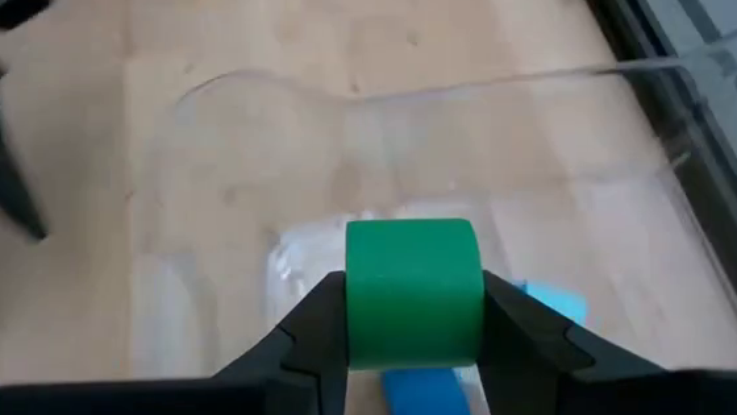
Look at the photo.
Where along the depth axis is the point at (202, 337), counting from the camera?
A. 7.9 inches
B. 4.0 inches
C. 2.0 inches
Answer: A. 7.9 inches
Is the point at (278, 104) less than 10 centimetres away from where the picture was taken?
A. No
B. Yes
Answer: A. No
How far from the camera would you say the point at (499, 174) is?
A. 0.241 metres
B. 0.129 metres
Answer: A. 0.241 metres
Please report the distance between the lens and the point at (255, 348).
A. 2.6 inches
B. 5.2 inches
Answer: A. 2.6 inches
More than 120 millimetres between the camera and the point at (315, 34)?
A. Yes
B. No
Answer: A. Yes
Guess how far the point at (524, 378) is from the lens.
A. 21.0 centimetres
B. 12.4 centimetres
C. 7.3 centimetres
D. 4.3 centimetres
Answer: C. 7.3 centimetres
